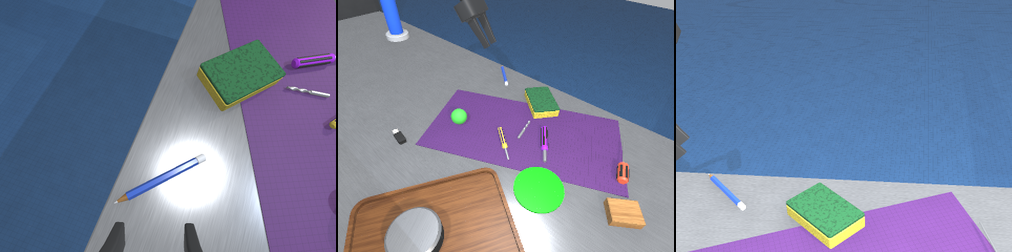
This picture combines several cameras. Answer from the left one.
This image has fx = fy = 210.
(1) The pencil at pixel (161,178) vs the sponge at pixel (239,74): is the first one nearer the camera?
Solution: yes
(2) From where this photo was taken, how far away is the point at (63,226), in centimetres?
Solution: about 81.4 cm
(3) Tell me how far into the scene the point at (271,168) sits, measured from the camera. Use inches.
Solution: about 11.0 in
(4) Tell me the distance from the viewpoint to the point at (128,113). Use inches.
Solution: about 39.8 in
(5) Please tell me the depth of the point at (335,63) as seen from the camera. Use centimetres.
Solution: about 35.9 cm
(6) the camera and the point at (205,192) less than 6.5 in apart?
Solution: no
